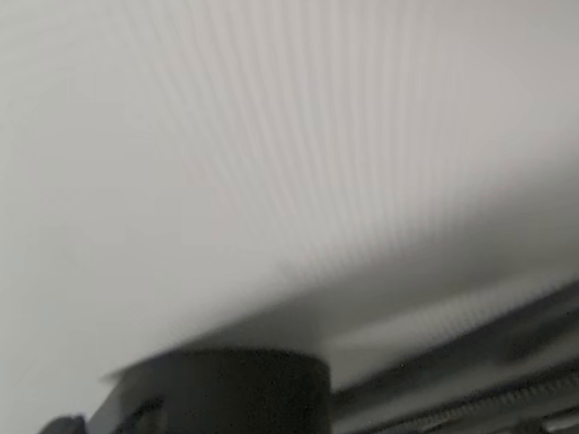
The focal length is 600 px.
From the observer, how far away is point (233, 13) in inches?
1.68

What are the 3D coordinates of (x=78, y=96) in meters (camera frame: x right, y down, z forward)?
(-0.017, -0.009, 0.048)

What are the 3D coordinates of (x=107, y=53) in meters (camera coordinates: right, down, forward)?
(-0.014, -0.012, 0.045)

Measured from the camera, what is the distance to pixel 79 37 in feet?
0.144

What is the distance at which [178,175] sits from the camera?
0.187 feet

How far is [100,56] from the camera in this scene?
1.78 inches

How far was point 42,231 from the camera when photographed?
0.220 ft

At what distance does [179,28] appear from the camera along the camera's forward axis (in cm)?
4.3

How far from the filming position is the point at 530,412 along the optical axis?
0.373 feet

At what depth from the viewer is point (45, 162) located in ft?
0.182

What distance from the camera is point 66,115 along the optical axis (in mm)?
50
